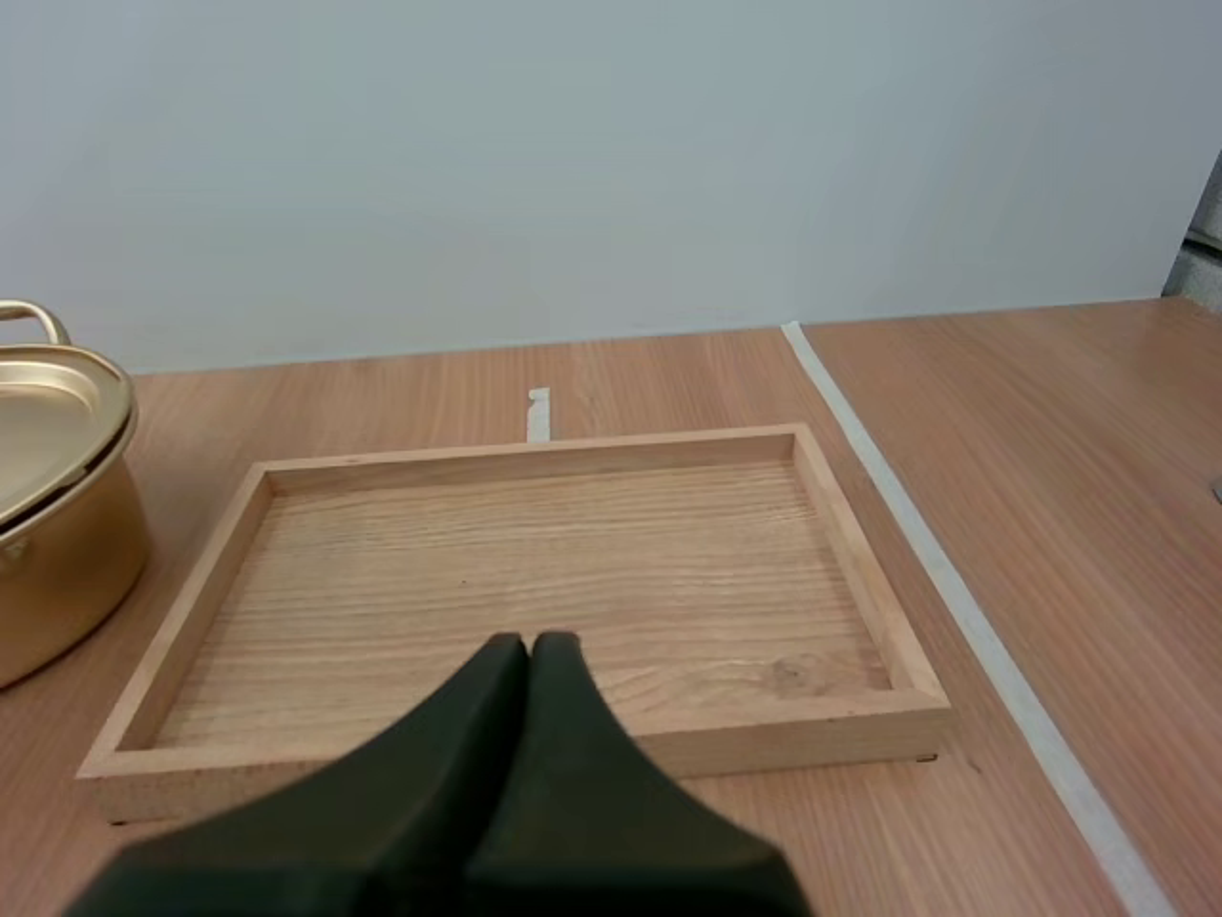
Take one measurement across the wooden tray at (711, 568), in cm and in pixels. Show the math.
Actual span ≈ 25.9 cm
Edge pixels: (151, 645), (891, 586)
Span in the image = √((891 - 151)² + (645 - 586)²) = 742 px
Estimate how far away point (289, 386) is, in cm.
44.8
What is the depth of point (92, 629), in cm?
28.9
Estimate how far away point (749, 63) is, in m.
0.391
